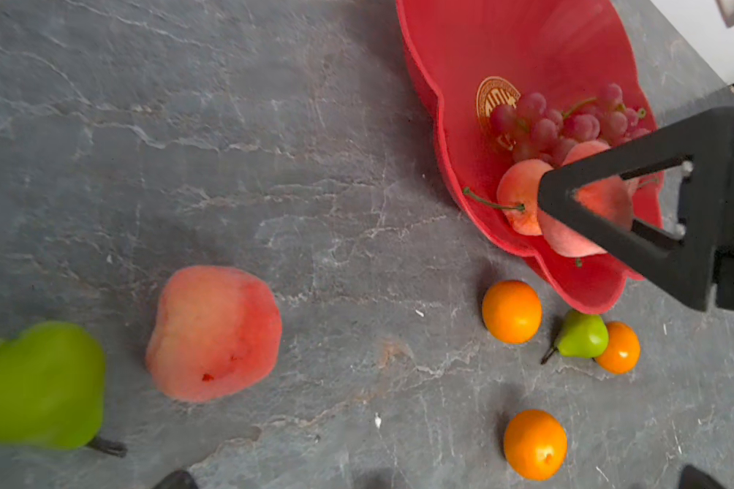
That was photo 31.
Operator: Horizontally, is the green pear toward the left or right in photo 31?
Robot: left
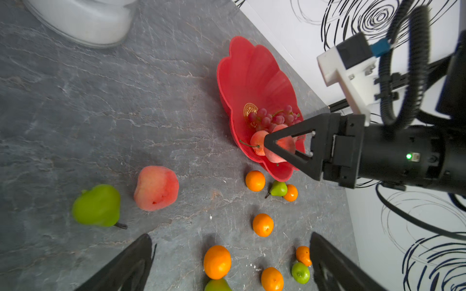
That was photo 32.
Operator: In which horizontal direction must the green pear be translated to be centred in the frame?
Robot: right
